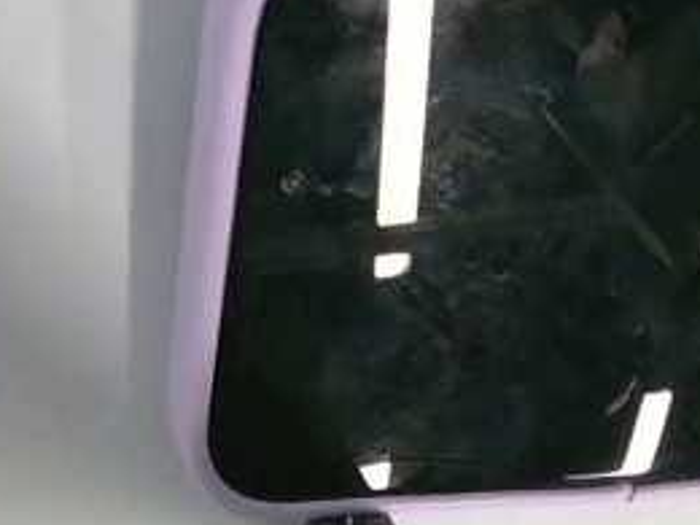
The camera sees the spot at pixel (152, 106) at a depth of 4.6 in.
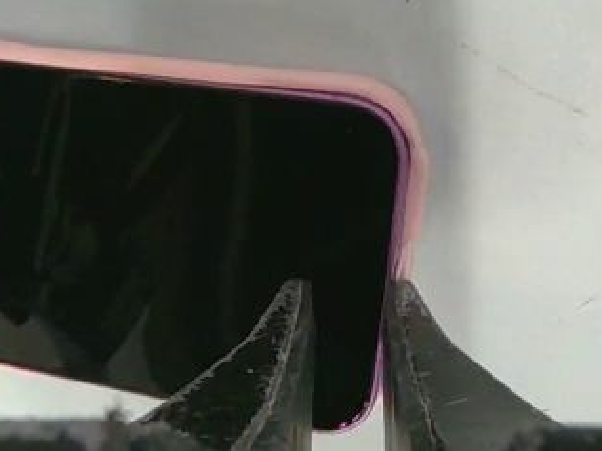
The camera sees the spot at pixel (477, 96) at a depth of 5.7 in.
